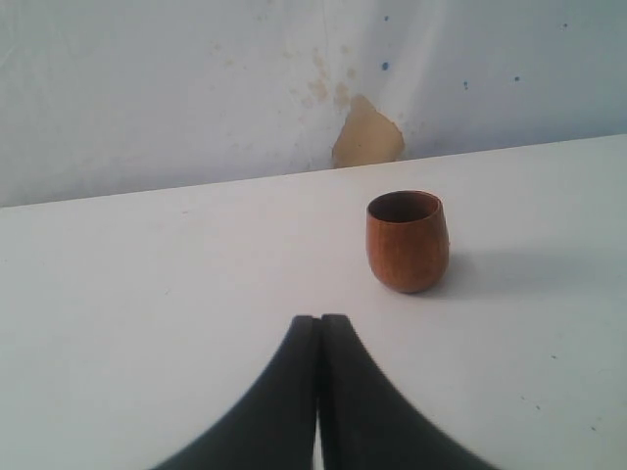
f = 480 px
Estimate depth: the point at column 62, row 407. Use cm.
Roughly 37.6 cm from the viewpoint.
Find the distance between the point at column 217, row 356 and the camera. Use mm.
Roughly 402 mm from the viewpoint.
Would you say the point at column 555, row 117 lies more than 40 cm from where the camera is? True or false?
true
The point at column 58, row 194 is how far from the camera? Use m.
Depth: 0.839 m.
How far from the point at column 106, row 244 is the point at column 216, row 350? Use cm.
About 30.7 cm apart.
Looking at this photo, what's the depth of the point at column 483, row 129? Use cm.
It's 74.8 cm away.
